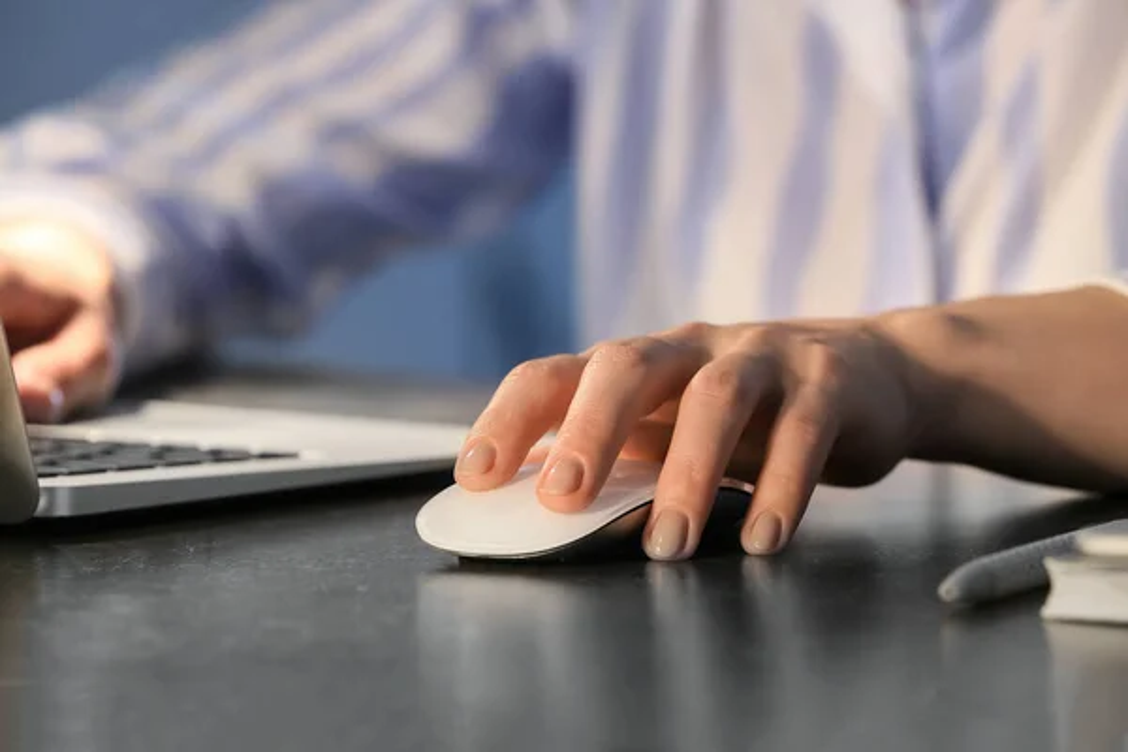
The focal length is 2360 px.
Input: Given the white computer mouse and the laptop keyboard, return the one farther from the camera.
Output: The laptop keyboard
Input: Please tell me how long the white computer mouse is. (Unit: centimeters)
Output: Approx. 10.7cm
